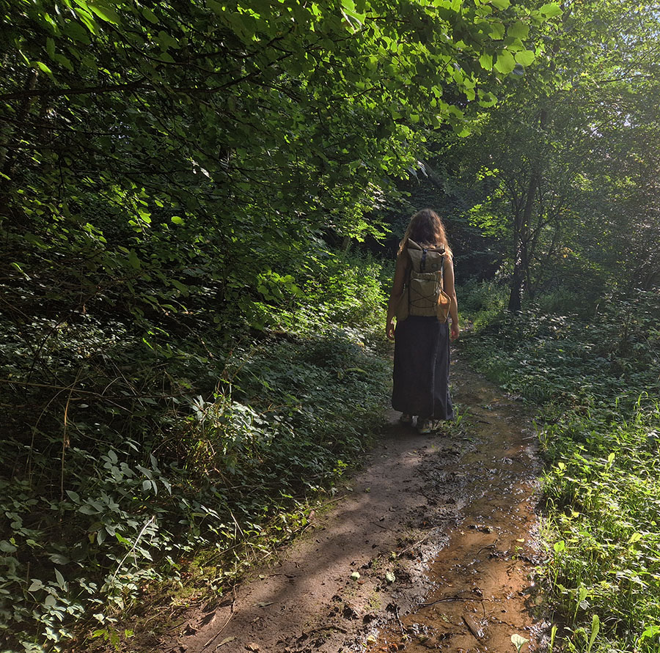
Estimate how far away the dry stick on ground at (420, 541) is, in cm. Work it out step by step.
Edge pixels: (397, 557), (440, 525)
True span ≈ 38.3 cm
Span in pixels = √((440 − 397)² + (557 − 525)²) = 54 px
Focal length ≈ 400 px
Depth = focal length × true span ÷ span in pixels = 400 × 38.3 ÷ 54 = 283.7 cm
